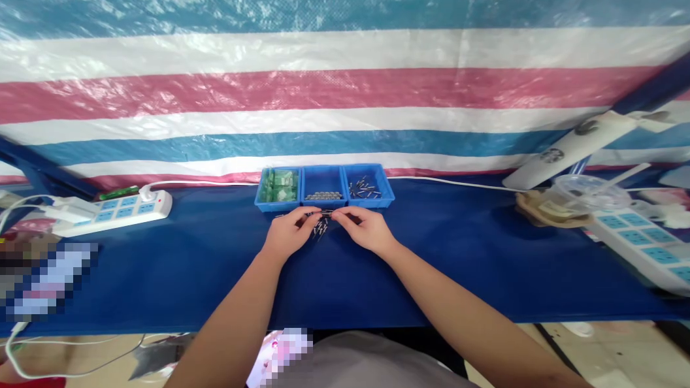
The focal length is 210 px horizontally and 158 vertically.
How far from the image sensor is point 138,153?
0.387 meters

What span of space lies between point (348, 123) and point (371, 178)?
0.609 ft

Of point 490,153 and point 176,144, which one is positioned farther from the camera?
point 490,153

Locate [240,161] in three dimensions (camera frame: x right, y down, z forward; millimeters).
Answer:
(-251, -104, 469)

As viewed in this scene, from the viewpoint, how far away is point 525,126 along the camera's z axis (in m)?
0.462

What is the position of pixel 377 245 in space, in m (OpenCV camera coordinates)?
(0.052, 0.115, 0.348)

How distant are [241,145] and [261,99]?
13.2cm

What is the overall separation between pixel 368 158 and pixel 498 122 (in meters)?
0.247

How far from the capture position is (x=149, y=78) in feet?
0.943

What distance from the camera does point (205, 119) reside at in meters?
0.362

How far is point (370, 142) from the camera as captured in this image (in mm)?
478

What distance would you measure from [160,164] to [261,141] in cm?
27.0

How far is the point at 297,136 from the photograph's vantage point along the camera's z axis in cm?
43.5

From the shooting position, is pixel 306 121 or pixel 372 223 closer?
pixel 372 223

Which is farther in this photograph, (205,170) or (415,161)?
(415,161)

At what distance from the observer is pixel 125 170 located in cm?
44.5

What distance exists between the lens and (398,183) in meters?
0.647

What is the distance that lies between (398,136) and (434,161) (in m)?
0.136

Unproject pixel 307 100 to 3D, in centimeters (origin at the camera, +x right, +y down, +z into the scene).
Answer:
(-6.9, -21.9, 37.0)

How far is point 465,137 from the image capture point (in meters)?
0.472

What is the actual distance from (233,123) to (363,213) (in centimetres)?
33.2
